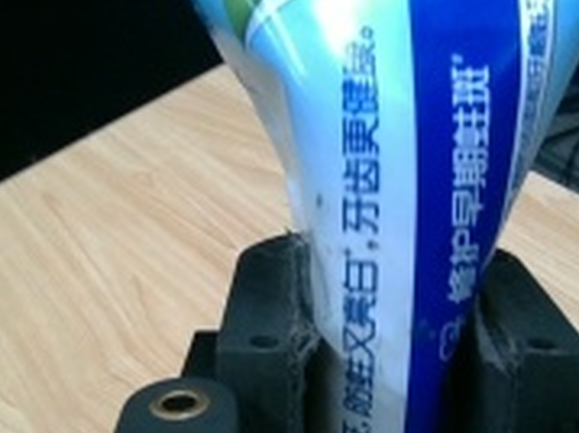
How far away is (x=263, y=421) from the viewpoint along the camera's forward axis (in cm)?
7.4

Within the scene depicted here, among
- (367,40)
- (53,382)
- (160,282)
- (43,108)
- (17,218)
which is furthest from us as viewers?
(43,108)

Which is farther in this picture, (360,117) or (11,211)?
(11,211)

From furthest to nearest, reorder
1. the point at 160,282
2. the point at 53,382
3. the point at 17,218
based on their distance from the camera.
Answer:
the point at 17,218, the point at 160,282, the point at 53,382

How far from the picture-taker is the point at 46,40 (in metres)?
0.692

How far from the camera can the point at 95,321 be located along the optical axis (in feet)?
1.322

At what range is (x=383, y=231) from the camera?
0.075 metres

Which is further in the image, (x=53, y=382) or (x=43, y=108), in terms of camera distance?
(x=43, y=108)

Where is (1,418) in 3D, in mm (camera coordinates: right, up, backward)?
(-149, -105, -362)

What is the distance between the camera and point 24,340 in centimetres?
39.9

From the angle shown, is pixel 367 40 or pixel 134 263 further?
pixel 134 263

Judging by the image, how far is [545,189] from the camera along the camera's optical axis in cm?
43.9

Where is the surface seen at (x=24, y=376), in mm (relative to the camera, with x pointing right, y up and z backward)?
(-143, -87, -380)

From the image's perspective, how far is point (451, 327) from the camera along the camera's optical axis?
0.259 ft

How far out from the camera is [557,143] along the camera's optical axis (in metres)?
1.495

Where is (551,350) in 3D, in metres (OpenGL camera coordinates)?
(0.027, -0.014, -0.071)

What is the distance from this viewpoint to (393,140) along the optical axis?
7.3 centimetres

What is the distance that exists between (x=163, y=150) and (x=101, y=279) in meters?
0.128

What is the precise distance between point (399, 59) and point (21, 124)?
70.2 cm

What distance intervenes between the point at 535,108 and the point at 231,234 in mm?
376

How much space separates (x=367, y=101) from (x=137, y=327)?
344 mm

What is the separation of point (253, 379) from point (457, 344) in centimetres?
2.5
